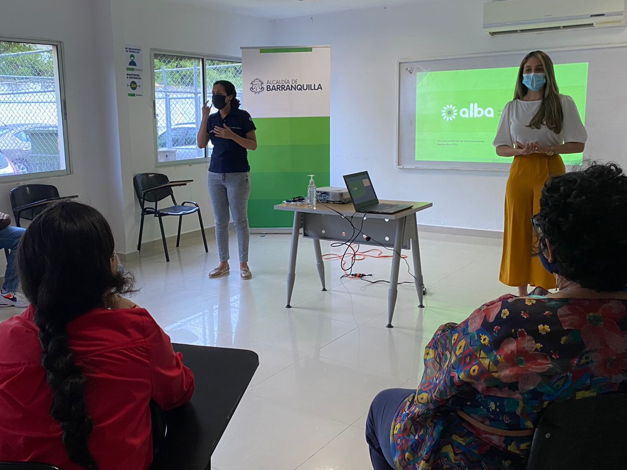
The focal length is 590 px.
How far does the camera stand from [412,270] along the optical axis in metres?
5.19

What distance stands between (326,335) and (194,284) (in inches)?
60.8

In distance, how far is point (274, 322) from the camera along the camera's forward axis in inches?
155

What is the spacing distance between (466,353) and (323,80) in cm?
538

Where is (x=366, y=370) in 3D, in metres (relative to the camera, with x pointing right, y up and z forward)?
(0.28, -0.72, 3.22)

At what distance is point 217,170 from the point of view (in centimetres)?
487

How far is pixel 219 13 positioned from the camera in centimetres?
671

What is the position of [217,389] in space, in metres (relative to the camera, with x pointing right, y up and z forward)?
(-0.23, -0.37, 1.43)

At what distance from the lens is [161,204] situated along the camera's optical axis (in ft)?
20.4

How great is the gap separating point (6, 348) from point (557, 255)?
3.68 feet

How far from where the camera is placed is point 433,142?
6737 millimetres

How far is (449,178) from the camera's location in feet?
22.0

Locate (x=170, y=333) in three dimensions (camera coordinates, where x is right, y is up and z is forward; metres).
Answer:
(-0.91, -0.62, 3.72)

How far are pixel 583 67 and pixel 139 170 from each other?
4443mm

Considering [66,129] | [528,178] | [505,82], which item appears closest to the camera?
[528,178]

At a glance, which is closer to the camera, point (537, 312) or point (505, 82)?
point (537, 312)

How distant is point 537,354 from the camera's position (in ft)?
3.82

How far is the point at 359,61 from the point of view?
276 inches

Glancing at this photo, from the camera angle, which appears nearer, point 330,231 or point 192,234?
point 330,231

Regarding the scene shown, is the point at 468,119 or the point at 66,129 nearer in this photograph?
the point at 66,129

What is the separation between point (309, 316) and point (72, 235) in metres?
3.00

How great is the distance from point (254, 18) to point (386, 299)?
174 inches

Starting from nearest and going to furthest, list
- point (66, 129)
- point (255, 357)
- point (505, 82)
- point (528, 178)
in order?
point (255, 357), point (528, 178), point (66, 129), point (505, 82)
